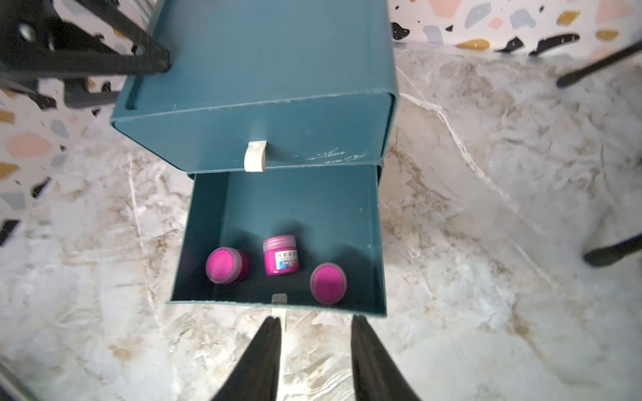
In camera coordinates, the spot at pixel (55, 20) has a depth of 4.7 in.
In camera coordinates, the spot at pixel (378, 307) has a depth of 7.8 in.
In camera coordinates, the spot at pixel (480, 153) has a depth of 12.9 in.
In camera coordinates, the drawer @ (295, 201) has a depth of 10.5 in.
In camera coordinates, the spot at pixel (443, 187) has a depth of 12.6 in.
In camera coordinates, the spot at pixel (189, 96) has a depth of 5.8 in.
